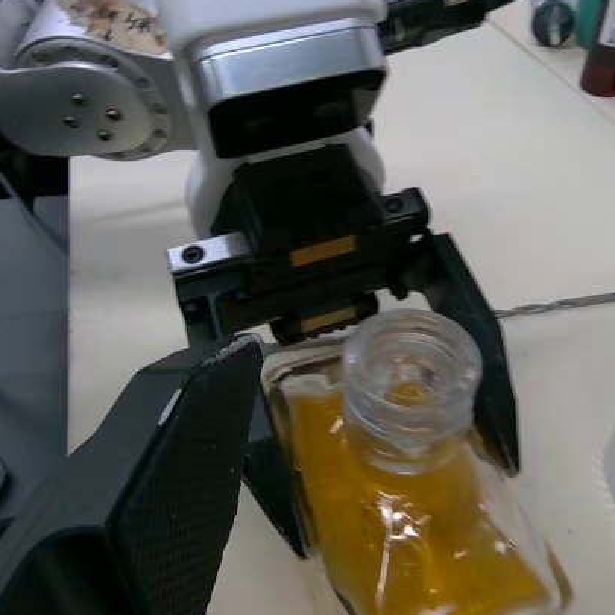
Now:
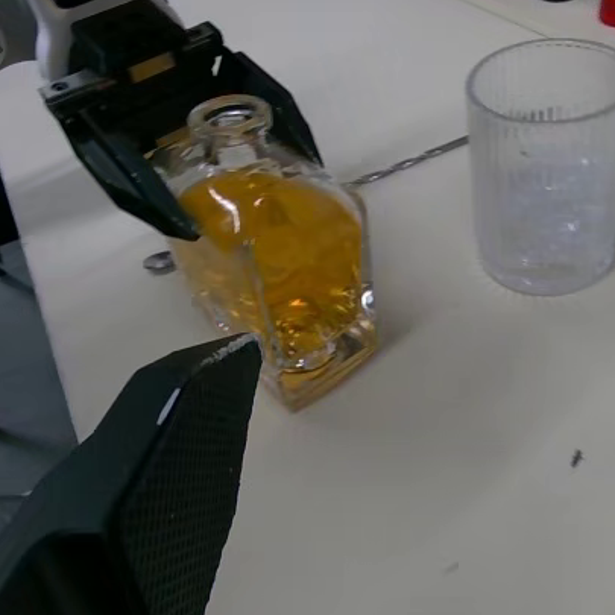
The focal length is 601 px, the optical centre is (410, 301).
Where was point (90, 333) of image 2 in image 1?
hidden
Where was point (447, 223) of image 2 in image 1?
[572, 408]
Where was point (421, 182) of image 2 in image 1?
[546, 341]
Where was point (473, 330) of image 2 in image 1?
[591, 578]
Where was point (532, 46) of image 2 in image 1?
out of view
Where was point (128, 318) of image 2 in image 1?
hidden
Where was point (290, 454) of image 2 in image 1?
out of view
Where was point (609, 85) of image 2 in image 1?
out of view
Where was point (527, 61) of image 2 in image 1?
out of view
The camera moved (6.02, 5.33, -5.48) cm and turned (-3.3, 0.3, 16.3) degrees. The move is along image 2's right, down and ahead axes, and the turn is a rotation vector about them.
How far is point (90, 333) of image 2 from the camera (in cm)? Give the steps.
Same point in image 1: hidden, so can't triangulate
Depth by eye ≈ 30.0 cm
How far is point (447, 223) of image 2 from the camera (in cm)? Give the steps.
Same point in image 1: (572, 408)
Lens distortion: small
With the camera's turn undone = (572, 408) rotated by (3.3, -0.3, -16.3) degrees = (586, 324)
Parallax in x = 586 - 447 = 139 px
Pixels from centre = 586 - 410 = 176 px
Depth = (focal length × move right - pixels from centre × move ahead) / parallax = (601 × 6.02 - 176 × (-5.48)) / 139 = (3618.02 - (-964.48)) / 139 = 4582.5 / 139 = 33.0 cm
